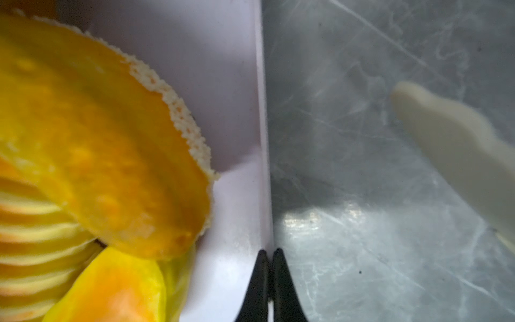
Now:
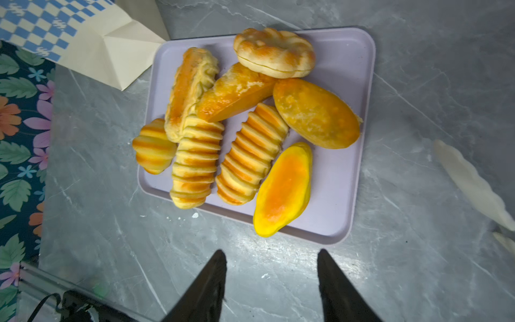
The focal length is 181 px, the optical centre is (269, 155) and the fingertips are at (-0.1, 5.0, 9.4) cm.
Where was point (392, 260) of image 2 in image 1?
[343, 303]
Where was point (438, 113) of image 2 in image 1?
[394, 10]
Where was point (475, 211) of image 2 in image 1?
[466, 202]
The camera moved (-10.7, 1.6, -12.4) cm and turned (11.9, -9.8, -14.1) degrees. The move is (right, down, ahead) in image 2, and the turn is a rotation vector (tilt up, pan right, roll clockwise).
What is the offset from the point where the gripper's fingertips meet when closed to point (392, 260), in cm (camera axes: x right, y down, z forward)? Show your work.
In image 1: (343, 303)
Lens distortion: small
Without the rotation = (343, 303) rotated by (-11.9, 9.8, 14.1) degrees = (348, 423)
Shift in y = 423 − 260 = 163 px
Pixels from centre = 423 − 155 = 268 px
Depth = (focal length × move down − pixels from centre × move ahead) / shift = (181 × 1.6 − 268 × (-12.4)) / 163 = (289.6 − (-3323.2)) / 163 = 3612.8 / 163 = 22.2 cm
Right of the camera ≈ 15.2 cm
Down from the camera ≈ 12.2 cm
Offset = (right, down, depth) − fingertips = (15.2, 12.2, 22.2) − (-0.1, 5.0, 9.4) = (15.3, 7.2, 12.8) cm
Between the fingers? no
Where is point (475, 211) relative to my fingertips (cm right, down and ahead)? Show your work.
In image 1: (466, 202)
Lens distortion: small
Without the rotation = (466, 202) rotated by (-11.9, 9.8, 14.1) degrees = (554, 337)
Shift in y = 337 − 211 = 126 px
Pixels from centre = 337 − 155 = 182 px
Depth = (focal length × move down − pixels from centre × move ahead) / shift = (181 × 1.6 − 182 × (-12.4)) / 126 = (289.6 − (-2256.8)) / 126 = 2546.4 / 126 = 20.2 cm
Right of the camera ≈ 23.2 cm
Down from the camera ≈ 6.0 cm
Offset = (right, down, depth) − fingertips = (23.2, 6.0, 20.2) − (-0.1, 5.0, 9.4) = (23.3, 1.0, 10.8) cm
Between the fingers? no
